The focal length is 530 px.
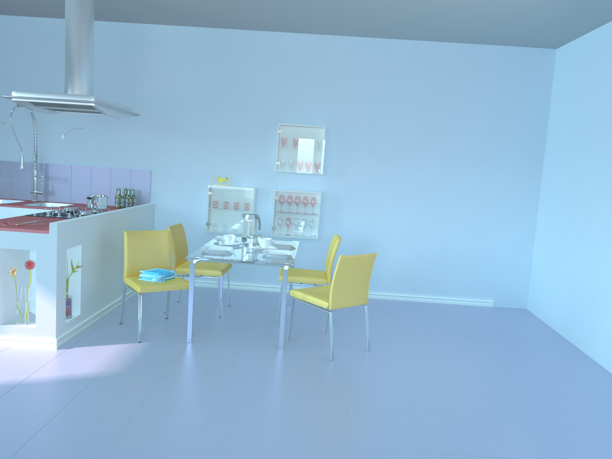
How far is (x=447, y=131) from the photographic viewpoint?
5.08m

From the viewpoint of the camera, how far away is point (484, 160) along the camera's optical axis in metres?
5.10

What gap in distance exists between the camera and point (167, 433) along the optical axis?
2.41 metres

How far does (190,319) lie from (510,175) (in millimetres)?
3332

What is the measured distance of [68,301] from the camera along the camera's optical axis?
3.54 m

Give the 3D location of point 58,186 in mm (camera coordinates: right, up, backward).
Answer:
(-2435, 420, -5210)

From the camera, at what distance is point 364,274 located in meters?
3.58

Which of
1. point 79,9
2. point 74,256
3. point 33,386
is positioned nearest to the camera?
point 33,386

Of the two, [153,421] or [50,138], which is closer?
[153,421]

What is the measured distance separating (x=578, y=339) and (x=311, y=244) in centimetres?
244

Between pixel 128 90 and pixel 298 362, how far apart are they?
3238mm

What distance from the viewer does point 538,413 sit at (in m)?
2.87

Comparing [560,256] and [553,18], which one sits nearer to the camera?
[553,18]

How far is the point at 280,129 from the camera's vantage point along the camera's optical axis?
4.95 m

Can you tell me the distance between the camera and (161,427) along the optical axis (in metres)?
2.46

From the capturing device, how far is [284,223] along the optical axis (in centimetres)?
505

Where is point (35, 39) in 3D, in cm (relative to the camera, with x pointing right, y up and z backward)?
(-259, 182, -507)

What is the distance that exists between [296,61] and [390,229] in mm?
1851

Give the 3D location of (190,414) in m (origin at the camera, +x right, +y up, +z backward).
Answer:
(-0.56, -0.91, -2.60)

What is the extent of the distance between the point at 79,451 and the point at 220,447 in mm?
582

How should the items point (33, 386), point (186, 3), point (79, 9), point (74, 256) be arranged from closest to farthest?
1. point (33, 386)
2. point (74, 256)
3. point (79, 9)
4. point (186, 3)

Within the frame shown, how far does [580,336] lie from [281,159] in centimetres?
291

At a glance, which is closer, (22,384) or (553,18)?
(22,384)
